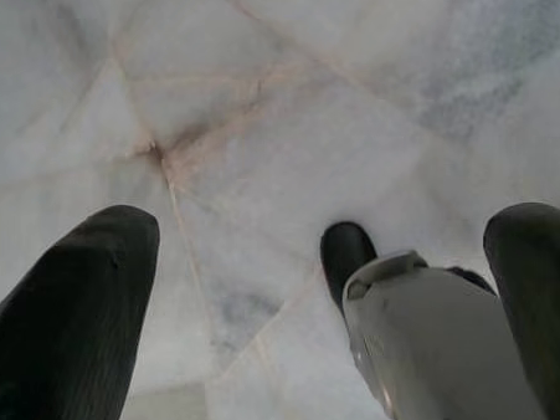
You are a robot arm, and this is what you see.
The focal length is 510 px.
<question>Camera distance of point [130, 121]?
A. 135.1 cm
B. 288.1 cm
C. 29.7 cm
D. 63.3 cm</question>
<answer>D</answer>
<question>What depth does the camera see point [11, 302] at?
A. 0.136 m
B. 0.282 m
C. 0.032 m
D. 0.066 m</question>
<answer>D</answer>
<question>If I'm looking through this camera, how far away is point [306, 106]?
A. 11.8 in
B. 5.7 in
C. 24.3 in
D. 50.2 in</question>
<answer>C</answer>
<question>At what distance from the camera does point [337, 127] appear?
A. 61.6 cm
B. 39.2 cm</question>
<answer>A</answer>
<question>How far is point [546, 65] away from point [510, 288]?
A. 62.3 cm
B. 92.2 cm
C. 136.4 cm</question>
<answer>A</answer>
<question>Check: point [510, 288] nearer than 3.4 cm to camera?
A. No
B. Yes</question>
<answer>A</answer>
